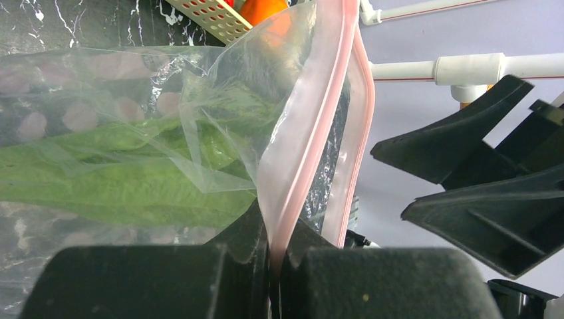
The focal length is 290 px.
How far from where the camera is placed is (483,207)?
16.6 centimetres

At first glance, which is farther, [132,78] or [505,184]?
[132,78]

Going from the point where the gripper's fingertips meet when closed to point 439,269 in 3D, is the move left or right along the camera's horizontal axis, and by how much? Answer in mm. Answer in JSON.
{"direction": "right", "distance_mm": 21}

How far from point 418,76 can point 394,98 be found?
0.421 meters

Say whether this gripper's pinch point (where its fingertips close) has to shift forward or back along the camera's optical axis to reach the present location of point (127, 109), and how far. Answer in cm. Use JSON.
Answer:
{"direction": "forward", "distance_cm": 17.2}

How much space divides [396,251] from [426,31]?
808 millimetres

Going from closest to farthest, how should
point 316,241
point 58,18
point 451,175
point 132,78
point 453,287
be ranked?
point 453,287 < point 316,241 < point 451,175 < point 58,18 < point 132,78

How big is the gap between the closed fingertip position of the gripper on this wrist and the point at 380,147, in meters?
0.122

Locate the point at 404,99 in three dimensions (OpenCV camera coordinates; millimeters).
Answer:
(328, -162, 737)

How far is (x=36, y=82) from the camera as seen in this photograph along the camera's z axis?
26.6 centimetres

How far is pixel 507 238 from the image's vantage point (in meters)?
0.172

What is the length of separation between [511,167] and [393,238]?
2.159 feet

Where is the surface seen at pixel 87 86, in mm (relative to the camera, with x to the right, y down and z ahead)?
(-199, -80, 300)

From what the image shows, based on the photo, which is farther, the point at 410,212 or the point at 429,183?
the point at 429,183

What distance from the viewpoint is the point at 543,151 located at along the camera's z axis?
191mm

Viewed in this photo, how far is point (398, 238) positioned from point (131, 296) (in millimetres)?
869

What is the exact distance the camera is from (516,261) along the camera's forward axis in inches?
6.77

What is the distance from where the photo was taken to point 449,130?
0.725 ft

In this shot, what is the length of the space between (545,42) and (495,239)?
24.57 inches

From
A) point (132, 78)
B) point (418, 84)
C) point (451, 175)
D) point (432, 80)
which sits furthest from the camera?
point (418, 84)

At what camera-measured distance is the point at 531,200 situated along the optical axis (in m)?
0.162

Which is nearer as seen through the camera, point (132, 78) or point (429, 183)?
point (132, 78)

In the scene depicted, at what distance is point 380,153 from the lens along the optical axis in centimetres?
23.2

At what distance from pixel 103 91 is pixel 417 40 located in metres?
0.700

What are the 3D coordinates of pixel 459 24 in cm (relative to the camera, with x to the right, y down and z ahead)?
(41.5, -31.1, 64.3)

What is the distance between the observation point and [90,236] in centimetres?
30.3

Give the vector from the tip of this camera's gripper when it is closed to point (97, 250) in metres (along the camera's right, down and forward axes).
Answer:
(-0.019, -0.007, -0.116)
